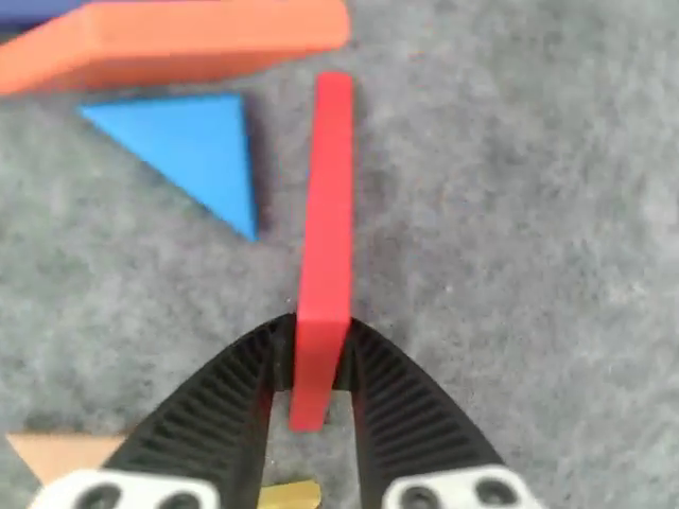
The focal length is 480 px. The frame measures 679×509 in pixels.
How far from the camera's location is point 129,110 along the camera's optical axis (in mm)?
106

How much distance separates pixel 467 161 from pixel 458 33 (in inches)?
1.29

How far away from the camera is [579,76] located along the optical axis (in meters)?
0.13

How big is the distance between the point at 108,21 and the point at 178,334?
0.237ft

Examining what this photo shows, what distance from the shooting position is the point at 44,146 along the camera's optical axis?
0.11 meters

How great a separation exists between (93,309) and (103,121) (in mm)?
45

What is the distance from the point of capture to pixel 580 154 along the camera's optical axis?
0.454 ft

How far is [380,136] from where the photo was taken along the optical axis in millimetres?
126

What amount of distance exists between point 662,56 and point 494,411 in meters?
0.12

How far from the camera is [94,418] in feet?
0.40

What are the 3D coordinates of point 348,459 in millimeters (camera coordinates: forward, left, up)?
(141, -4, -61)

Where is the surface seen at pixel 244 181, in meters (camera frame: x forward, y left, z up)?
(0.113, 0.021, 0.016)

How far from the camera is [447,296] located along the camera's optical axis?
0.14 metres

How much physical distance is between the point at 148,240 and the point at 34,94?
4.0cm

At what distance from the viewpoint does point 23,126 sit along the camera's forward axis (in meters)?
0.11

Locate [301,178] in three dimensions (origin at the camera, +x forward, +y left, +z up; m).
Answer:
(0.123, 0.008, 0.018)

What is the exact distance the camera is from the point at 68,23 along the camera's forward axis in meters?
0.09

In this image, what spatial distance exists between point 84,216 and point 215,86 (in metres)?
0.04
